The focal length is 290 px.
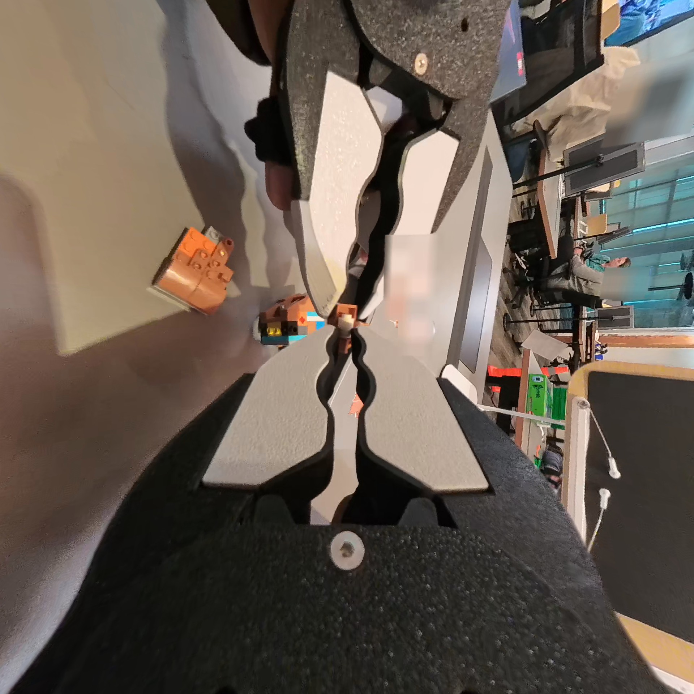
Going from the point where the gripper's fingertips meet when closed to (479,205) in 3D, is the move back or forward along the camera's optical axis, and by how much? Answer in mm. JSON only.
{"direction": "forward", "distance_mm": 403}

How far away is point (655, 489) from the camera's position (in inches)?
13.87

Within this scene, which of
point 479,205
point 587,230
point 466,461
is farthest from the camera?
point 587,230

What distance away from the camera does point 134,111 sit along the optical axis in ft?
0.503

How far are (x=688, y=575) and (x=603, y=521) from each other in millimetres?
78

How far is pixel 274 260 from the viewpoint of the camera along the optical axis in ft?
0.715

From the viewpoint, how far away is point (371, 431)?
0.251ft

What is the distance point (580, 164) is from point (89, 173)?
2085 mm

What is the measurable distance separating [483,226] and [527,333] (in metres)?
4.895

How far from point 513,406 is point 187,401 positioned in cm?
182.7

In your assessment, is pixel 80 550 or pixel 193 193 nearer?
pixel 80 550

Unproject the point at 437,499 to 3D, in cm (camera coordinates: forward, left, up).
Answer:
(6.2, -2.0, -3.3)

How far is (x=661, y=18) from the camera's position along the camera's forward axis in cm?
383.6

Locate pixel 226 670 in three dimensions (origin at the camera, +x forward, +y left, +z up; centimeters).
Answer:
(3.8, 1.6, -4.2)

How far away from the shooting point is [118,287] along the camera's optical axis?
0.489ft

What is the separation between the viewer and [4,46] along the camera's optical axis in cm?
12.0

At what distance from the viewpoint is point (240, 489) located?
63mm

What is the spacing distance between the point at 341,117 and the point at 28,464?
0.630 feet

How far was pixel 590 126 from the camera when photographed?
1653 millimetres

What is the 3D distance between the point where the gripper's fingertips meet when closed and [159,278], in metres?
0.102

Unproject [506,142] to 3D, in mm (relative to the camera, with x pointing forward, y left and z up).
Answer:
(1919, -1054, 1345)

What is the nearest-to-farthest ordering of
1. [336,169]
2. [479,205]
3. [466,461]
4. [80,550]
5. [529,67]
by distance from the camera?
[466,461], [336,169], [80,550], [479,205], [529,67]

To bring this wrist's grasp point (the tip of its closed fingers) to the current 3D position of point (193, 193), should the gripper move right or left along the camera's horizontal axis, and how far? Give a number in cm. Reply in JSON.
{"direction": "left", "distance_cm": 9.2}

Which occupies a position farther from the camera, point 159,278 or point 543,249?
point 543,249

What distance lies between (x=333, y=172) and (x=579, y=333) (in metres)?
4.518

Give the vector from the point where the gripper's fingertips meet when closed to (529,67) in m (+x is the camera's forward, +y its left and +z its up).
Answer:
(1.524, -1.048, 1.592)

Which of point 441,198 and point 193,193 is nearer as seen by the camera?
point 441,198
